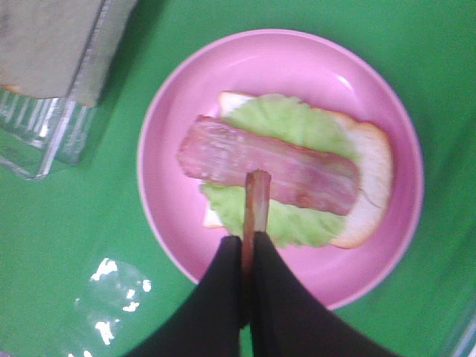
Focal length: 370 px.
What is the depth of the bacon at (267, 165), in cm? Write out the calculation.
True size ≈ 13.3 cm
Endpoints: (182, 141), (357, 191)
Size in pixels = √((357 − 182)² + (191 − 141)²) = 182 px
Depth = focal length × true size ÷ size in pixels = 370 × 13.3 ÷ 182 = 27.0 cm
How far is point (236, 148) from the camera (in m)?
0.276
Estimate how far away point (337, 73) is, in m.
0.276
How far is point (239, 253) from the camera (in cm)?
10.4
